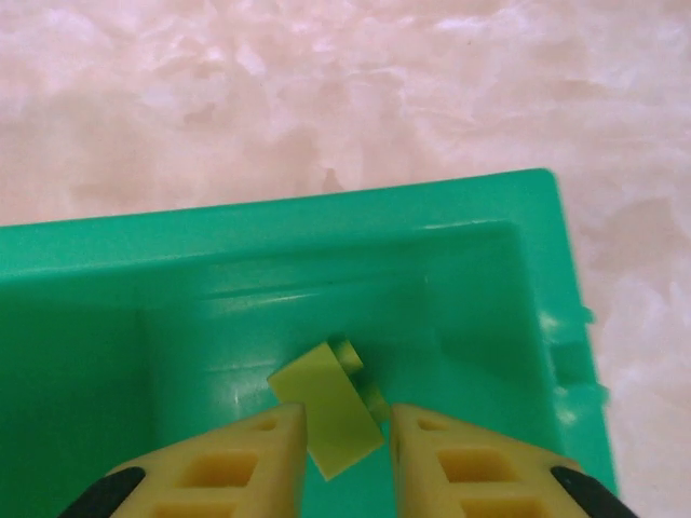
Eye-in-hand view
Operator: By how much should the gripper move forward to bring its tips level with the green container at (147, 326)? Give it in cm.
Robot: 5.2 cm
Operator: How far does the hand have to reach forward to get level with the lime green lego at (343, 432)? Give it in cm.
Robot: 1.3 cm
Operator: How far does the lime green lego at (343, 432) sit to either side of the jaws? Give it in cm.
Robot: left by 0.1 cm
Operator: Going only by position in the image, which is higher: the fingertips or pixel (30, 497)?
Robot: the fingertips
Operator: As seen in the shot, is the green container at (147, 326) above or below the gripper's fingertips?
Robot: above
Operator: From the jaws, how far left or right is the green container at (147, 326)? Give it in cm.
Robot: left by 6.8 cm
